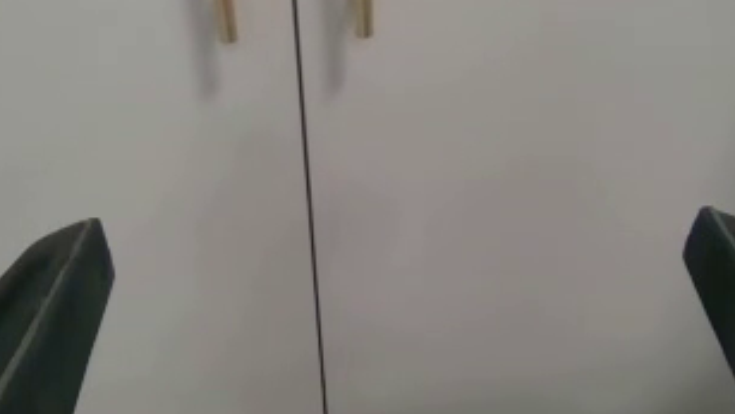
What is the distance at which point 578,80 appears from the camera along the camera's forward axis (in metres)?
0.52

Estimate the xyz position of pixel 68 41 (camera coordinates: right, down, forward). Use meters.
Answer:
(-0.180, -0.099, 0.472)

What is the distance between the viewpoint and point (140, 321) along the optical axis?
23.46 inches

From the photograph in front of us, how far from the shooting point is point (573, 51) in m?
0.51

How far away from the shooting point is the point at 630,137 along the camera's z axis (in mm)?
553

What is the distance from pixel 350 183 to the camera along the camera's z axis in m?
0.55

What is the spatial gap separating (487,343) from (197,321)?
238 mm

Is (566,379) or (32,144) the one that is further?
(566,379)

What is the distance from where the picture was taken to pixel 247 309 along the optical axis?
0.60 meters

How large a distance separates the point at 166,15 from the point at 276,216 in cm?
15.8

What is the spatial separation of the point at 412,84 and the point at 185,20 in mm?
147

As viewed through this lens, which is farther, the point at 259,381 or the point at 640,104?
the point at 259,381

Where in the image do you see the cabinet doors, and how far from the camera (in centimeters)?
(587,149), 55.4 centimeters

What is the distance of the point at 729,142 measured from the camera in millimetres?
564

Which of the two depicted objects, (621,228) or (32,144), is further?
(621,228)

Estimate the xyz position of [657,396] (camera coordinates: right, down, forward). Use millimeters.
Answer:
(264, 173, 706)

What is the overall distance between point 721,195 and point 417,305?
0.24 m

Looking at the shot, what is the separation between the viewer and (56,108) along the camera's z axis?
0.49m
